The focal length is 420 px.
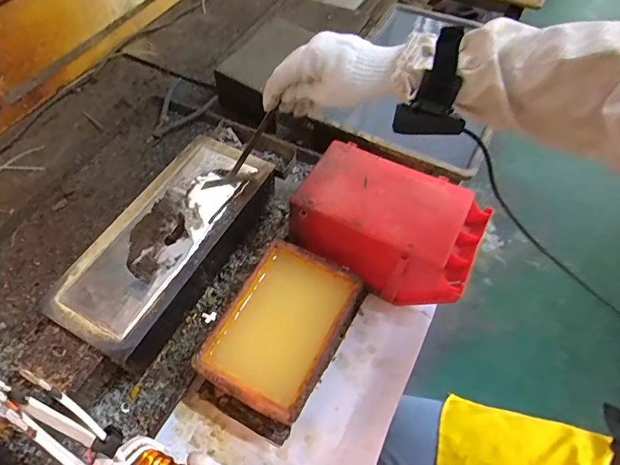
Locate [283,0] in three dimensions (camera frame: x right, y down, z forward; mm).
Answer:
(-72, -617, 1111)

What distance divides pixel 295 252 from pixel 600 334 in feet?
4.63

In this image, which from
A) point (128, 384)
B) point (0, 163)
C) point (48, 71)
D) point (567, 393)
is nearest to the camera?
point (128, 384)

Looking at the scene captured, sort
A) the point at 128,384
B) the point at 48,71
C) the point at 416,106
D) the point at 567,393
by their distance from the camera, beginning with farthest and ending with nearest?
the point at 567,393, the point at 48,71, the point at 128,384, the point at 416,106

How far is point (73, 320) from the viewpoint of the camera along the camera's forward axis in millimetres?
464

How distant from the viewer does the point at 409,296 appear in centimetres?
56.3

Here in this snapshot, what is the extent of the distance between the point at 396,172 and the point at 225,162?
0.800 ft

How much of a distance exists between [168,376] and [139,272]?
5.34 inches

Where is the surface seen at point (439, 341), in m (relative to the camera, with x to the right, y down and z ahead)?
(0.456, 0.385, 1.535)

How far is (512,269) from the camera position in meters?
1.61

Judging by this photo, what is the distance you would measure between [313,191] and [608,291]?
1.46 m

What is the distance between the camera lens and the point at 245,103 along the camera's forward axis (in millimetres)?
781

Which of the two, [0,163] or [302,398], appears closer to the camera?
[302,398]

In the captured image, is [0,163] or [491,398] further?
[491,398]

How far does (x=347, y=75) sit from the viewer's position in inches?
16.49

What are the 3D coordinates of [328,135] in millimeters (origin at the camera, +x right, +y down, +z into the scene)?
(33, -180, 783)

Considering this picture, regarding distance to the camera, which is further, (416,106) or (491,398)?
(491,398)

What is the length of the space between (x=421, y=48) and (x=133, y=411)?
0.51m

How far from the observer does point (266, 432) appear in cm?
48.8

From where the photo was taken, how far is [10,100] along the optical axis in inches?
30.33

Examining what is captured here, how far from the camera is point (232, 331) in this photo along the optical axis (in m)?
0.49

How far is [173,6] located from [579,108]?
3.407 feet

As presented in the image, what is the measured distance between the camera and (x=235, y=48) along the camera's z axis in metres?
0.98
